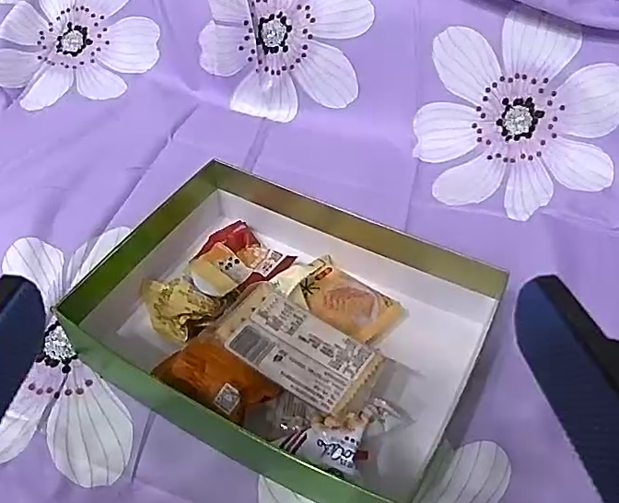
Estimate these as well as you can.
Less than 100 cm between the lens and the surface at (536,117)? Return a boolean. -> True
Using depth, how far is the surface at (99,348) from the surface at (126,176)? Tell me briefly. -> About 24 cm apart.
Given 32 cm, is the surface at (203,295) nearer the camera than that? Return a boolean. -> False
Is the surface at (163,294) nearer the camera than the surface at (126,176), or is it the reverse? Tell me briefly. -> Going with the surface at (163,294).
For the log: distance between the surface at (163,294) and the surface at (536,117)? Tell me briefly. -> That's roughly 42 cm.
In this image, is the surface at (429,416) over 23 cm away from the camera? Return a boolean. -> True
